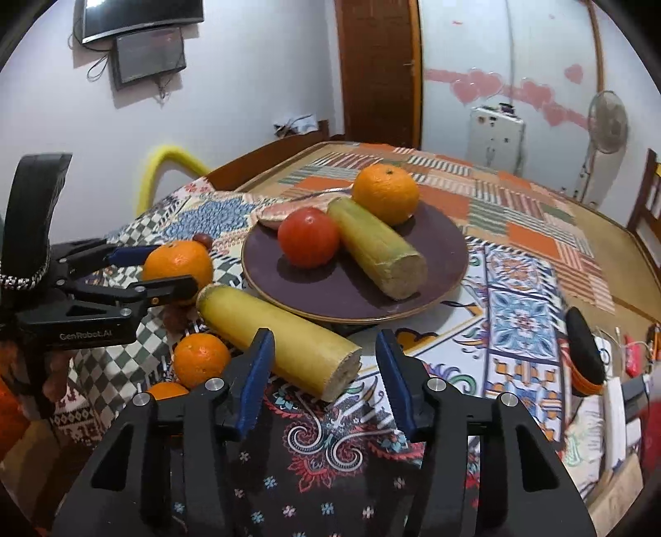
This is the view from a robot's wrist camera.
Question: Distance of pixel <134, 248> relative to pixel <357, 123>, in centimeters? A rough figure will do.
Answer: 282 cm.

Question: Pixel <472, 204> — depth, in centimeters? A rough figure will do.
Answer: 68 cm.

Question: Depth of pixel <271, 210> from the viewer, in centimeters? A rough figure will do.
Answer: 24 cm.

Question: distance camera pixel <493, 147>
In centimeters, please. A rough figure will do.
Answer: 118 cm.

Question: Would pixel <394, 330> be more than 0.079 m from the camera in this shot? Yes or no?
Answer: Yes.

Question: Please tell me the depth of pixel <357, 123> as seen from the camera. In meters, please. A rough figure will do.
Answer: 2.42 m.

